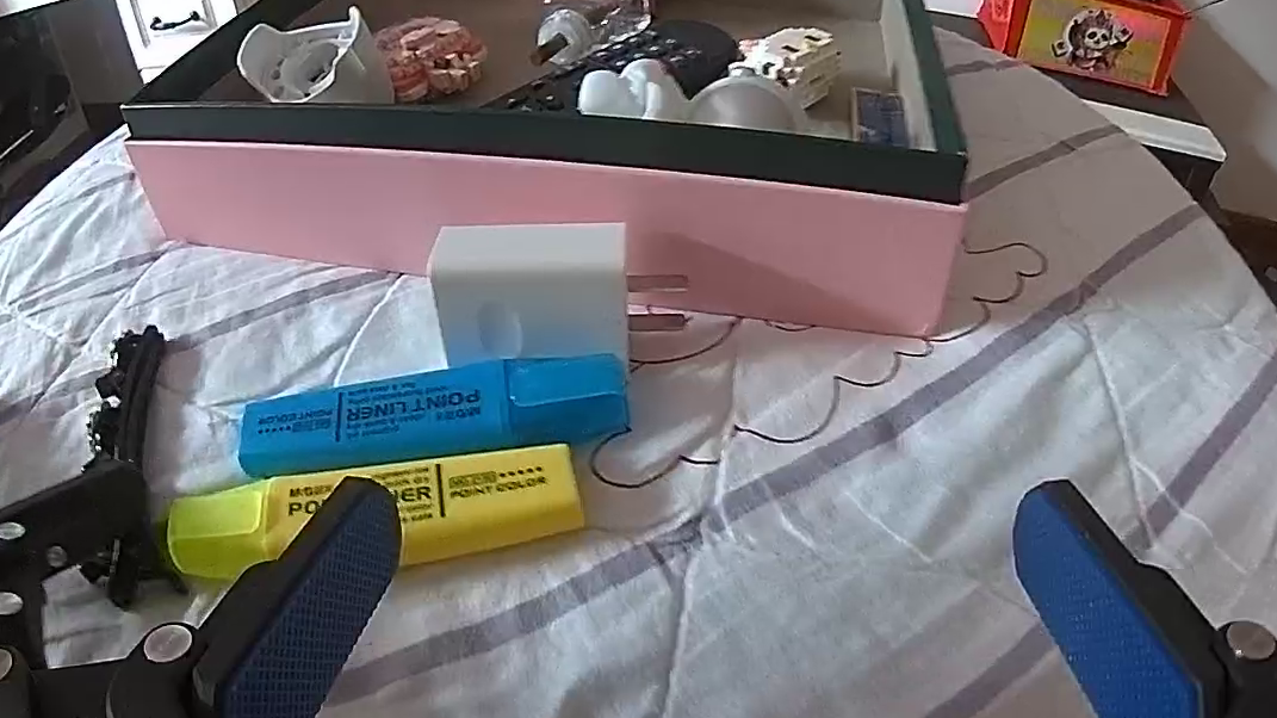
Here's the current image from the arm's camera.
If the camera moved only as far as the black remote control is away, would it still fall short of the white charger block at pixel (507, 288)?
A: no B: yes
A
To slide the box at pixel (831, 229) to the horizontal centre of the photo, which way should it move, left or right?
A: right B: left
B
